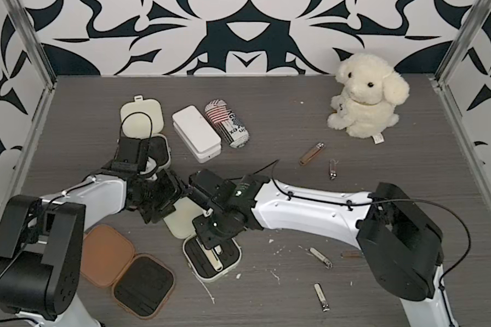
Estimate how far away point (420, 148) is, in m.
1.091
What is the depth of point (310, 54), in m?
1.214
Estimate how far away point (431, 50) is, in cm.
120.6
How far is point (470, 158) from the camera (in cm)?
110.1
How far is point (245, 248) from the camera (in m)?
0.912
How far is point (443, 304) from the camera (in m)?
0.588
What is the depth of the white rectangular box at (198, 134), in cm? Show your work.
True size ~ 16.2 cm
Edges: (180, 108), (215, 159)
Apparent size = sqrt((215 - 180)**2 + (159 - 108)**2) = 62 px
Focal length ~ 420 px
Depth = focal length * true size / apparent size = 420 * 16.2 / 62 = 109.7 cm
